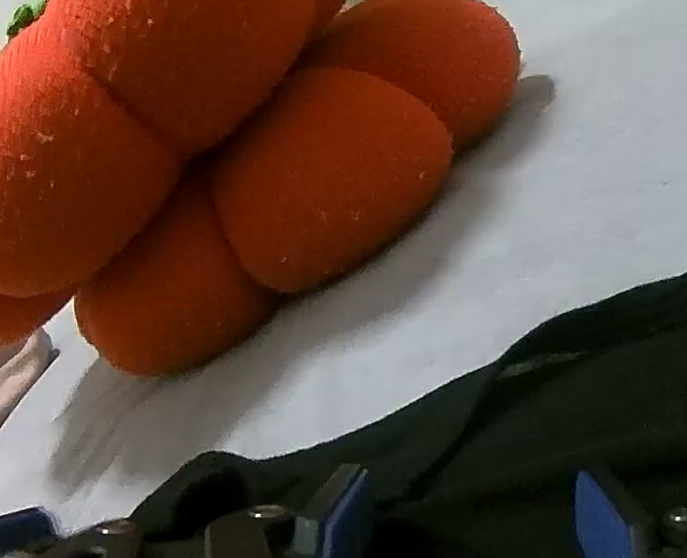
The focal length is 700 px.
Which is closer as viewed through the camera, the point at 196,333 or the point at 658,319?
the point at 658,319

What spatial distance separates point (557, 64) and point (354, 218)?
0.207 meters

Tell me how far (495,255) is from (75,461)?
0.284 meters

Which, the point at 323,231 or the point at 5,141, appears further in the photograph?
the point at 323,231

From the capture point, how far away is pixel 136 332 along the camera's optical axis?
14.61 inches

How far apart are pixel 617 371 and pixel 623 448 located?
2.5 cm

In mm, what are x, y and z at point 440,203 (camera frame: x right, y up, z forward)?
(49, 39, 355)

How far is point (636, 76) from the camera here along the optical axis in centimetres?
33.6

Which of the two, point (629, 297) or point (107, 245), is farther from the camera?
point (107, 245)

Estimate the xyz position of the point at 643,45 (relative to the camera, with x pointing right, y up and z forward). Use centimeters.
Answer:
(17.3, 14.3, 37.3)

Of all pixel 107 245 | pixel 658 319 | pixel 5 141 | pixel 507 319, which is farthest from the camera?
pixel 107 245

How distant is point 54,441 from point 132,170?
0.256m

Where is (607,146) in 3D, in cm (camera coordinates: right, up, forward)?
(11.5, 6.0, 29.0)

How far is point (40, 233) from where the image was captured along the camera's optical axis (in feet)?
0.950

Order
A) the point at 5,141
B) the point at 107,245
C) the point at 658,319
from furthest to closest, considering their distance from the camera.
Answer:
the point at 107,245, the point at 5,141, the point at 658,319

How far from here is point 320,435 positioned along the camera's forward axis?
0.805 ft

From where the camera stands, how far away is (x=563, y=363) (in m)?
0.166

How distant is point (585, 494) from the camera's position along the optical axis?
110mm

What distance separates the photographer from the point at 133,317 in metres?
0.368

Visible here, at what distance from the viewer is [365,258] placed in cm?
35.6

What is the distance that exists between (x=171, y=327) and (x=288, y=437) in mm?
130

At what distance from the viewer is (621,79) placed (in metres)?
0.345

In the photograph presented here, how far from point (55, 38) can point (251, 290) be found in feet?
0.533
